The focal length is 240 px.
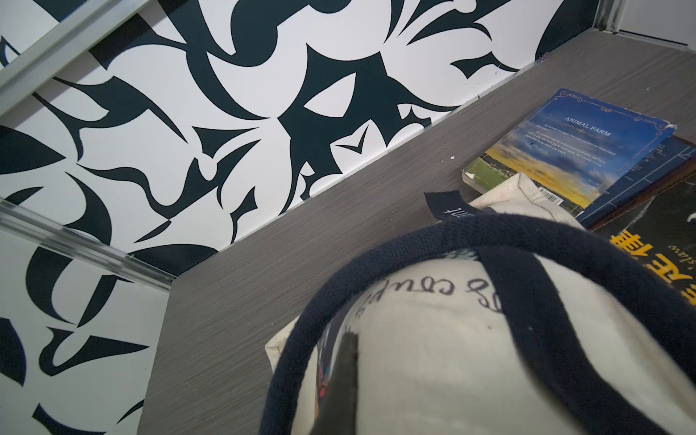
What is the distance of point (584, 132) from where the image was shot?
13.27 inches

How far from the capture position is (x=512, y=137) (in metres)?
0.382

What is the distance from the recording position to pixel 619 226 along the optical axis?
254 millimetres

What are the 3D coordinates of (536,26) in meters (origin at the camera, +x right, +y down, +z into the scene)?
(0.384, -0.363, 0.513)

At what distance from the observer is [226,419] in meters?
0.370

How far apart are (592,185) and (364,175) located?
0.371 m

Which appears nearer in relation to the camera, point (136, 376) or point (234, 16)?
point (234, 16)

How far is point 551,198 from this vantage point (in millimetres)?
307

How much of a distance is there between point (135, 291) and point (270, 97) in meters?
0.546

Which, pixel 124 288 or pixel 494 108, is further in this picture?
pixel 124 288

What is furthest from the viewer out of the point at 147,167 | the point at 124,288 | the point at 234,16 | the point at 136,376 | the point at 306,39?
the point at 124,288

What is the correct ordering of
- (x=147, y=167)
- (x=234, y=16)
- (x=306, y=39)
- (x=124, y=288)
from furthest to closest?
(x=124, y=288) > (x=147, y=167) > (x=306, y=39) > (x=234, y=16)

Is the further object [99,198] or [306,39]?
[99,198]

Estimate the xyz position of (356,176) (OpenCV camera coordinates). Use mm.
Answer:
(5, -71, 557)

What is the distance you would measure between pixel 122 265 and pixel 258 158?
0.403 metres

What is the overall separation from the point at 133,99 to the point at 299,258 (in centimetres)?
37.4

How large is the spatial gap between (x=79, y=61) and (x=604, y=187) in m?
0.721

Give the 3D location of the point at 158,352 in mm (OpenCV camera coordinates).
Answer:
(-405, 276, 500)

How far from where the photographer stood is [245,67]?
1.365 feet

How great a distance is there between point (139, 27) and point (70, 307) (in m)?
0.502

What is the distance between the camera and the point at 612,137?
0.317 m

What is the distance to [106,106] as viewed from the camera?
393 mm

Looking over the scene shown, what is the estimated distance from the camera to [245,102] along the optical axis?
45.0 cm
